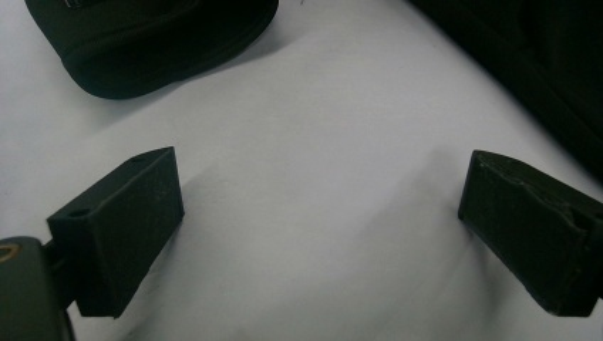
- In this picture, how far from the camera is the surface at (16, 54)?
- about 12.2cm
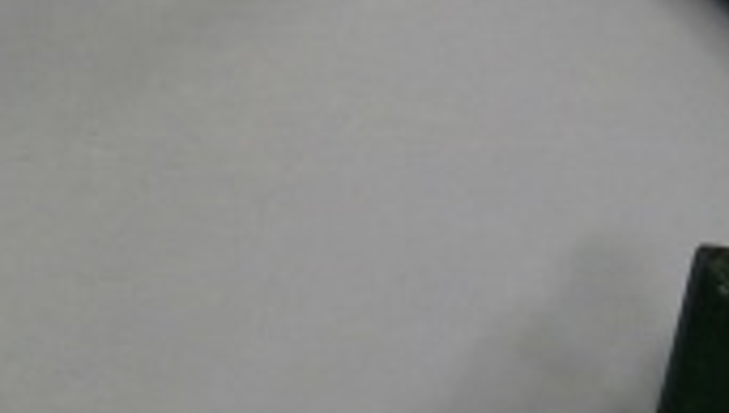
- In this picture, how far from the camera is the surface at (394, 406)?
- about 10.2cm
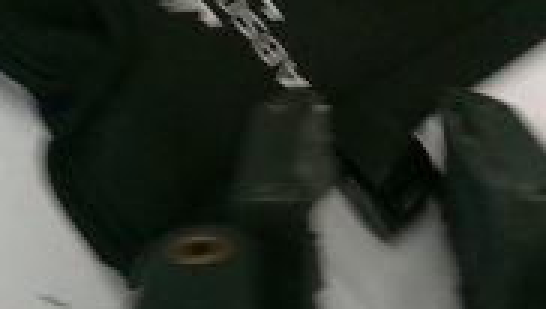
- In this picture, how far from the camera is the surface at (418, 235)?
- about 9.6cm
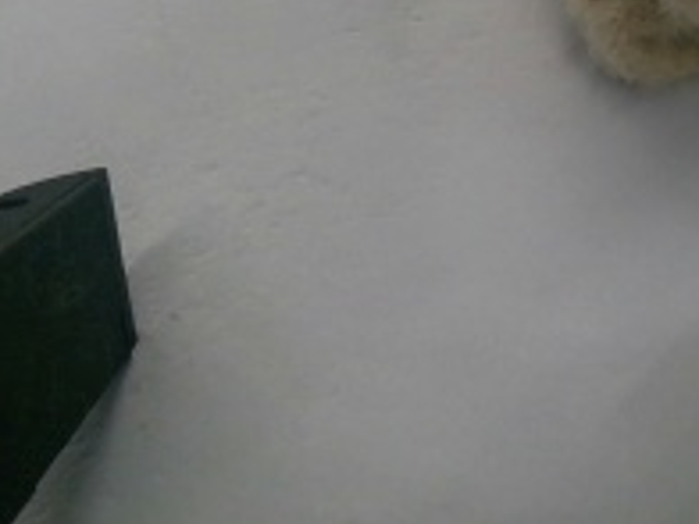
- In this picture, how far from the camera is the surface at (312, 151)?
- about 10.6cm
